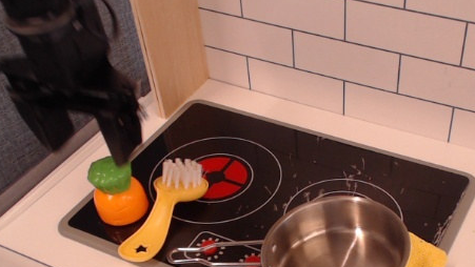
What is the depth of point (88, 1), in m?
0.396
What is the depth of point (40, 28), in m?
0.365
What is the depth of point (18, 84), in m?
0.426
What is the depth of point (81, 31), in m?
0.396
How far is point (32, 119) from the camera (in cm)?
43.5
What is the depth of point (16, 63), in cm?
42.1
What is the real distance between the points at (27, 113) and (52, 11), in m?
0.091
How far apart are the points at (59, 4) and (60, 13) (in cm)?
0.5
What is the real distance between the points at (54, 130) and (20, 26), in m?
0.101
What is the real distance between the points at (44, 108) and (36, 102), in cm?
1.0
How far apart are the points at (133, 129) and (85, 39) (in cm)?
6.8
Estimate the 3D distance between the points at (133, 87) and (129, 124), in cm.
3.0
